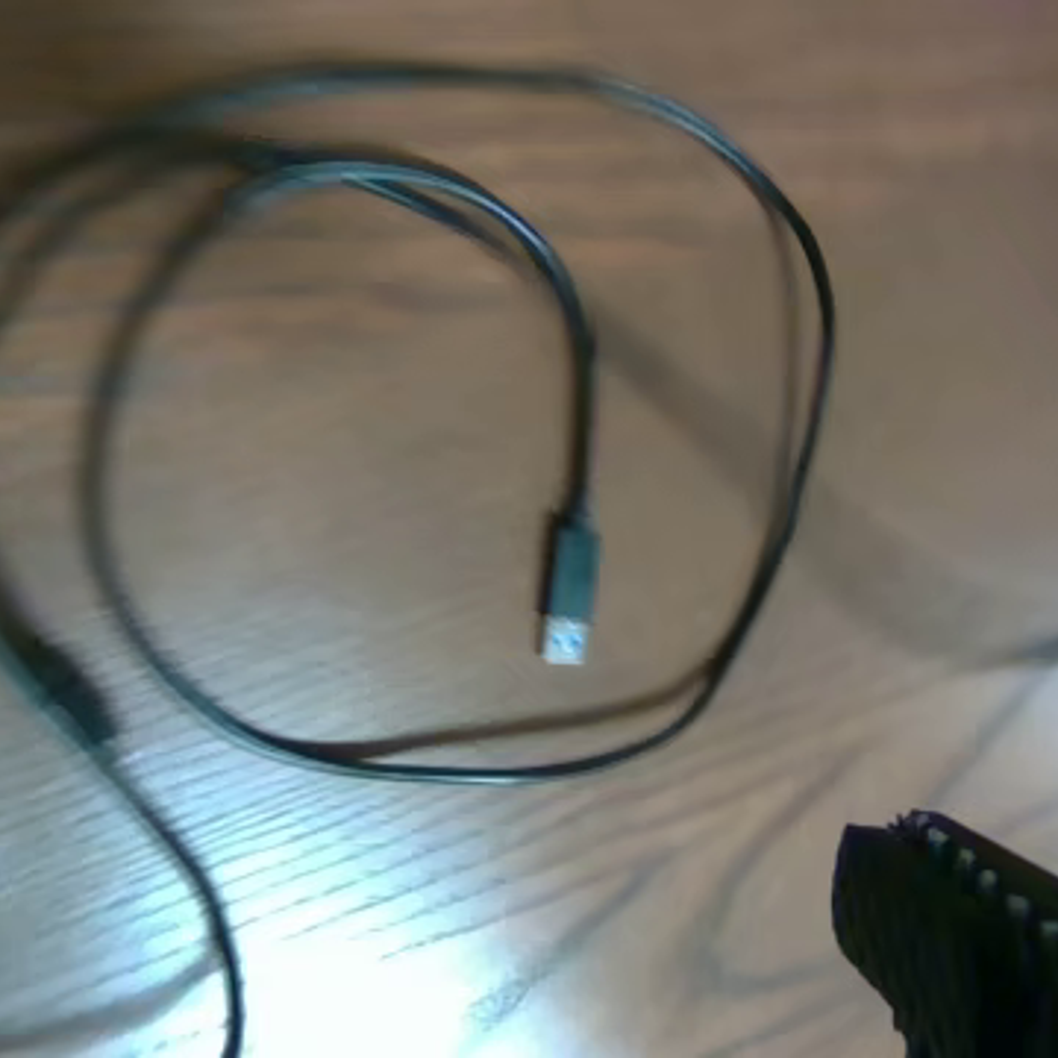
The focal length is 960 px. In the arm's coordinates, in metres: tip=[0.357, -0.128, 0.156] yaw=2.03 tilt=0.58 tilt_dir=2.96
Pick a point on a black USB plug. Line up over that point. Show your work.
Black USB plug: pixel (571, 574)
Going straight down, the gripper lands at: (180, 657)
Error right in the image ≈ 0.113 m
Error up in the image ≈ 0.021 m
Image right, in the arm's axes = (cos(yaw), sin(yaw)) = (cos(2.03), sin(2.03)) = (-0.443, 0.896)
Image up, in the arm's axes = (-sin(yaw), cos(yaw)) = (-0.896, -0.443)
Move = error right × image right + error up × image up = 0.113 × (-0.443, 0.896) + 0.021 × (-0.896, -0.443) = (-0.069, 0.092) m
Target = tip + move = (0.357, -0.128) + (-0.069, 0.092) = (0.288, -0.036) m
Distance to move = √((-0.069)² + 0.092²) = 0.115 m
Lined up already (within 0.02 m)? 0.115 ≥ 0.02, so no
